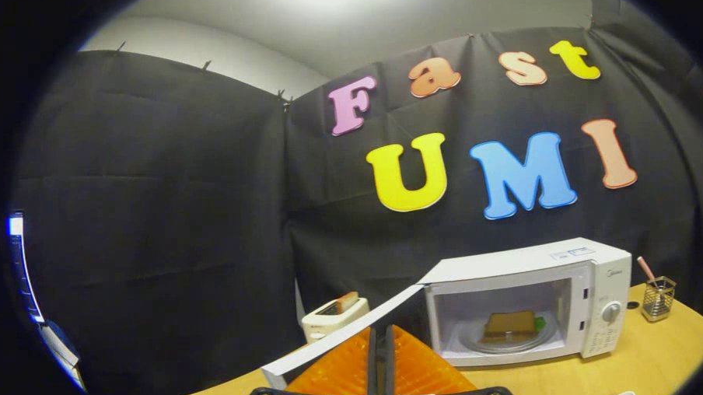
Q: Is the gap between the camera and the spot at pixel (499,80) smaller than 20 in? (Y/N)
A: N
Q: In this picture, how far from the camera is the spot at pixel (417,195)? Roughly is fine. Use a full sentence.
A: From the viewpoint of this photo, the spot at pixel (417,195) is 36 in away.
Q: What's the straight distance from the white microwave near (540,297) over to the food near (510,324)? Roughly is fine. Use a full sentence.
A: From the white microwave near (540,297) to the food near (510,324) it is 6 in.
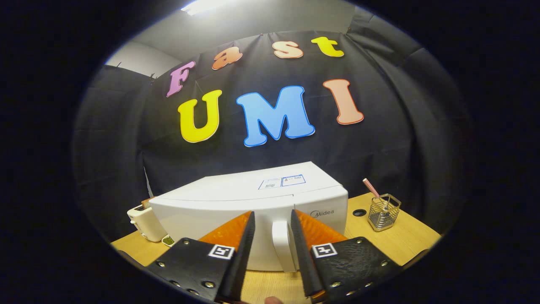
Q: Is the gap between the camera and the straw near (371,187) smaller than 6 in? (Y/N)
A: N
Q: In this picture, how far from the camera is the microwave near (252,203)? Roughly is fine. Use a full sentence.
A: From the viewpoint of this photo, the microwave near (252,203) is 7 in away.
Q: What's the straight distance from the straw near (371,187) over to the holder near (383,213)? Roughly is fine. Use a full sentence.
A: From the straw near (371,187) to the holder near (383,213) it is 4 in.
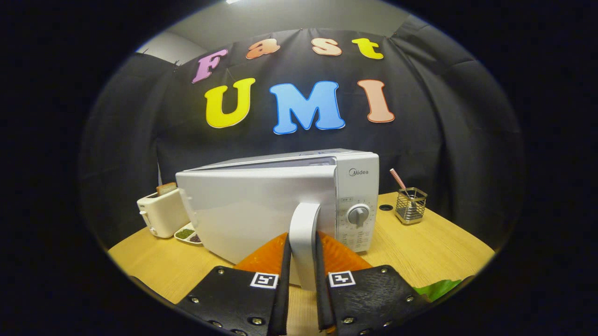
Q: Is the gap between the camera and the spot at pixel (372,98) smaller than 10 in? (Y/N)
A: N
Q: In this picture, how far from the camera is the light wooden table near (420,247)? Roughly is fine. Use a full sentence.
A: From the viewpoint of this photo, the light wooden table near (420,247) is 9 in away.
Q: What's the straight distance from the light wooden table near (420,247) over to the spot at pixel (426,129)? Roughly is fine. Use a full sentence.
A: From the light wooden table near (420,247) to the spot at pixel (426,129) it is 26 in.
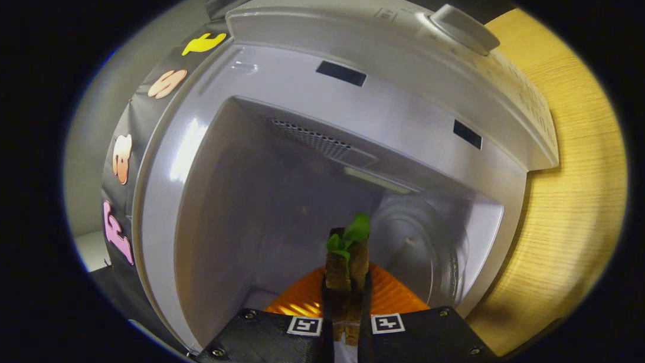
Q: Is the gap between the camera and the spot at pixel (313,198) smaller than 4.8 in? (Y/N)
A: N
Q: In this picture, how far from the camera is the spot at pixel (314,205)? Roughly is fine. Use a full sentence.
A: From the viewpoint of this photo, the spot at pixel (314,205) is 11 in away.
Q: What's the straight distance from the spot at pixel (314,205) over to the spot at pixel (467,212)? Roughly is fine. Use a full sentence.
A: From the spot at pixel (314,205) to the spot at pixel (467,212) it is 8 in.
